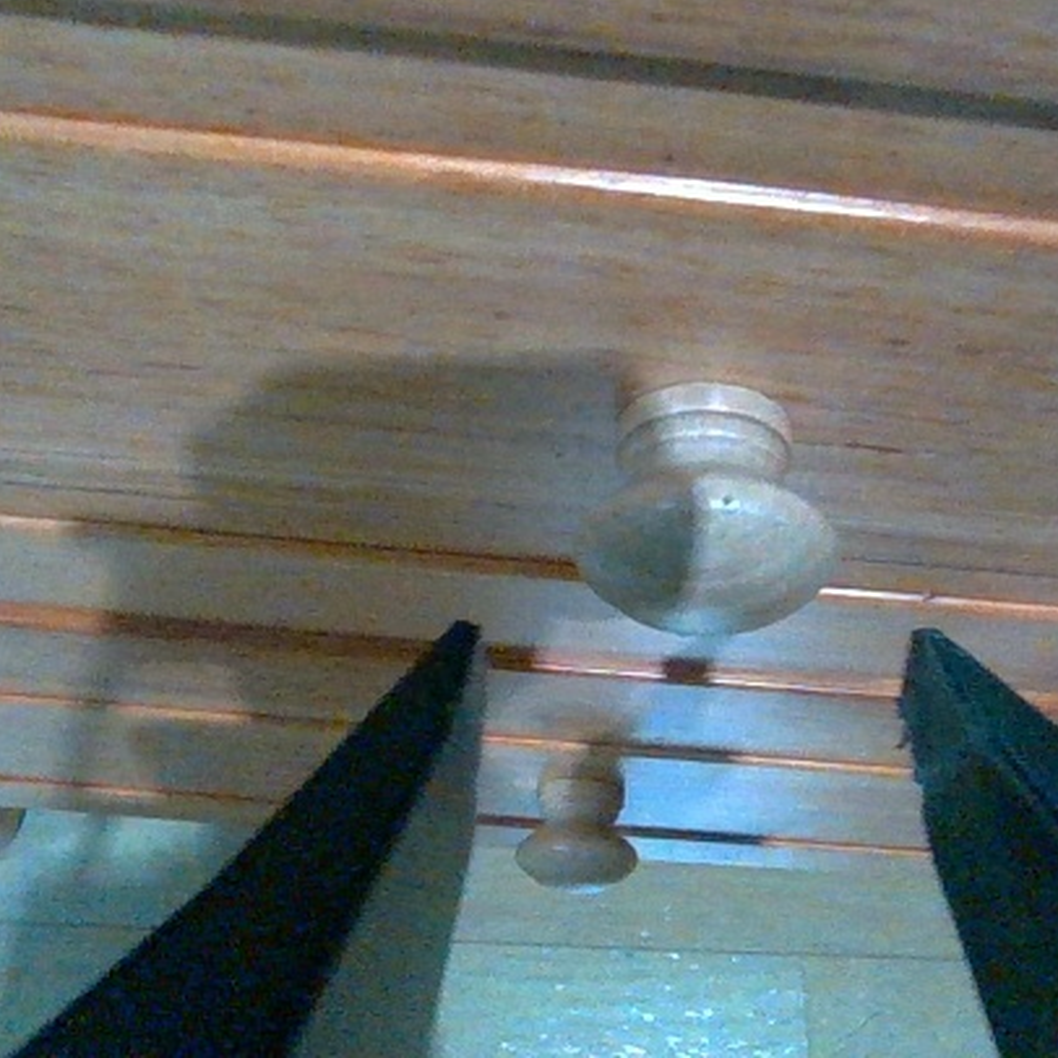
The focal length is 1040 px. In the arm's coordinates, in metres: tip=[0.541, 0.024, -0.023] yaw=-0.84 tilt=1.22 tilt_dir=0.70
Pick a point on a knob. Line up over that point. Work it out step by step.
Knob: pixel (704, 519)
Spot straight below the gripper: (689, 666)
Gap right in the image ≈ -0.002 m
Gap up in the image ≈ 0.005 m
Image right, in the arm's axes = (cos(yaw), sin(yaw)) = (cos(-0.84), sin(-0.84)) = (0.667, -0.745)
Image up, in the arm's axes = (-sin(yaw), cos(yaw)) = (0.745, 0.667)
Move = gap right * image right + gap up * image up = -0.002 * (0.667, -0.745) + 0.005 * (0.745, 0.667) = (0.002, 0.005) m
Target = tip + move = (0.541, 0.024) + (0.002, 0.005) = (0.543, 0.029) m
Length of the move = sqrt(0.002^2 + 0.005^2) = 0.005 m
Already lined up (within 0.02 m)? 0.005 < 0.02, so yes
